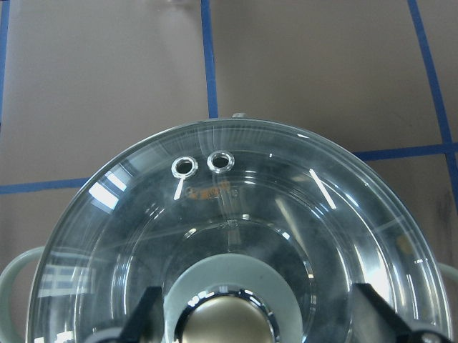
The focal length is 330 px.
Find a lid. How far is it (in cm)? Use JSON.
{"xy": [226, 214], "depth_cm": 25.7}
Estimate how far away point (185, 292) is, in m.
0.154
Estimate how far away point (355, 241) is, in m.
0.230
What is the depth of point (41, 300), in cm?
20.4
